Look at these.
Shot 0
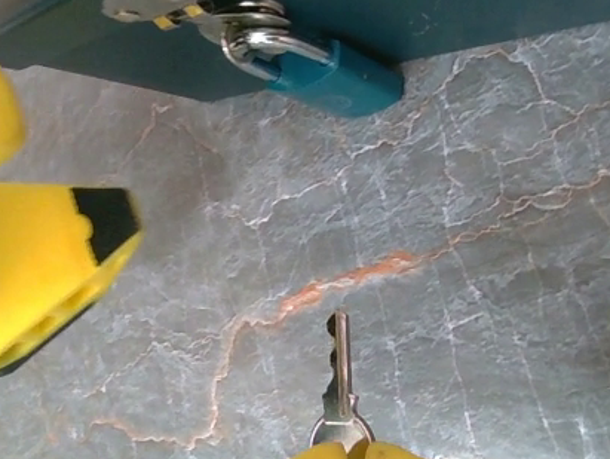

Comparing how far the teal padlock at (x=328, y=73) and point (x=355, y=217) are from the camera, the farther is point (x=355, y=217).
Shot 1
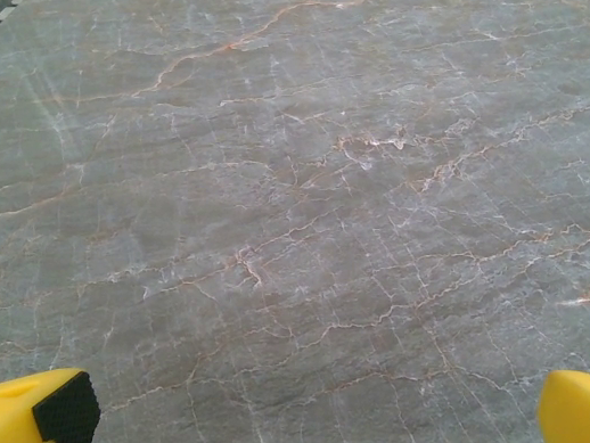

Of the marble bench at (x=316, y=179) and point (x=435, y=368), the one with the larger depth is the marble bench at (x=316, y=179).
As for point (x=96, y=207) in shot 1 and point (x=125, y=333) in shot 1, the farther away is point (x=96, y=207) in shot 1.
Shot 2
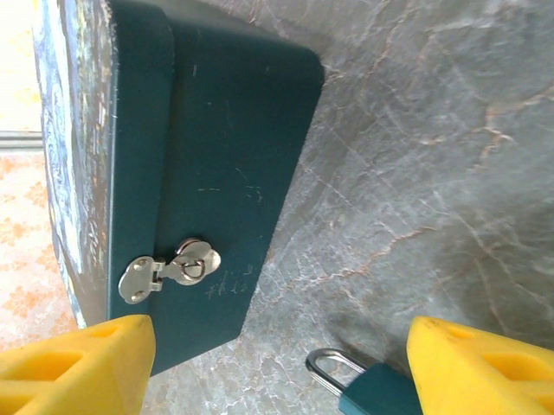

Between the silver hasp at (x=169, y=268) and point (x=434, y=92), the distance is 10.8 centimetres.
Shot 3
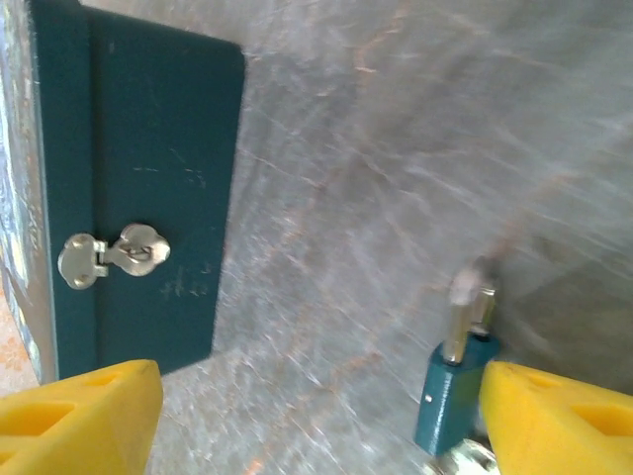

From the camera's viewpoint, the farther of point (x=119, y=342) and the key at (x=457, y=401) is point (x=119, y=342).
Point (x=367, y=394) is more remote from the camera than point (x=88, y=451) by 7.1 centimetres.
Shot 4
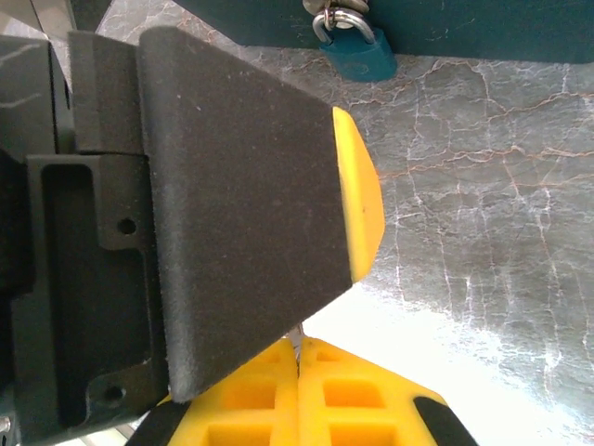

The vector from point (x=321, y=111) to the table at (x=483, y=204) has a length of 9.2 centimetres.
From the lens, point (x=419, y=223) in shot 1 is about 21.0 centimetres away.
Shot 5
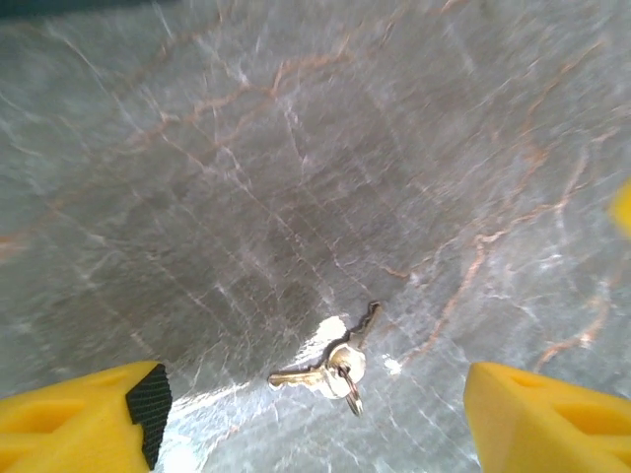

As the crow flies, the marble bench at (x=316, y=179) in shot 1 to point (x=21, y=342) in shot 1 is 14.9 centimetres.
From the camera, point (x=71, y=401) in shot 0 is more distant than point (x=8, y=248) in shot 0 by 11.7 centimetres.
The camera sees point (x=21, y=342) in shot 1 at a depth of 18.3 centimetres.
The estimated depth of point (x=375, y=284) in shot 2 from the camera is 12.1 centimetres.
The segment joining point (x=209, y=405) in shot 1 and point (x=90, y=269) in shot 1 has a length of 8.7 centimetres.
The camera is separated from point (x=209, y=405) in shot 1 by 16.3 centimetres.
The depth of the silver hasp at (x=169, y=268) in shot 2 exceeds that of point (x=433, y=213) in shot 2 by 2.7 centimetres.
